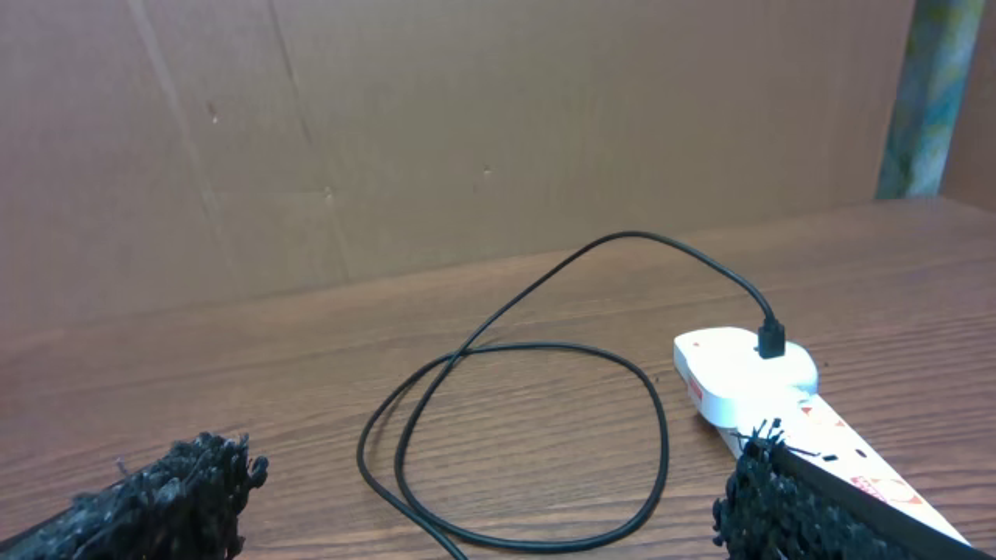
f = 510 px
TCP approach offset of the black plug at (772, 332)	18.9 centimetres
side offset from the fingertips to the black plug at (772, 332)	16.6 centimetres to the right
